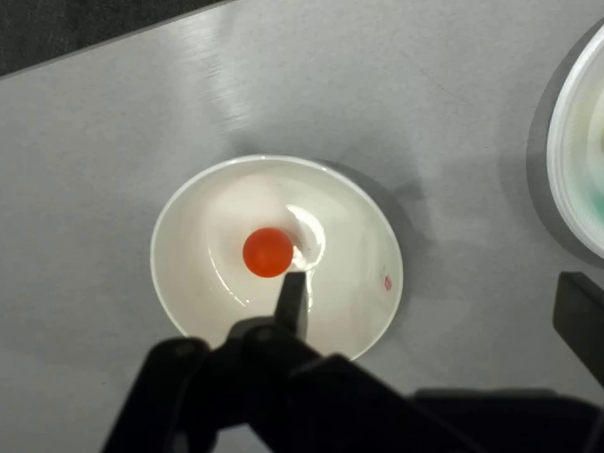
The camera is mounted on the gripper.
Can you tell how far the white bowl at (x=356, y=249) is from the camera? Report lengths in millimetres. -> 373 millimetres
Next: pixel (x=590, y=204) or pixel (x=531, y=342), which is closer to the camera? -> pixel (x=590, y=204)
What's the range from the camera to the red ball at (x=268, y=252)? Report lengths in millimetres. -> 358 millimetres
Which one is closer to the lens, pixel (x=115, y=314) or pixel (x=247, y=136), in this image? -> pixel (x=247, y=136)
For this image, determine the depth of pixel (x=172, y=44). Report lengths in millimetres. -> 347 millimetres
Is it more than 700 millimetres from the camera to pixel (x=518, y=233)? Reply YES or NO. -> NO
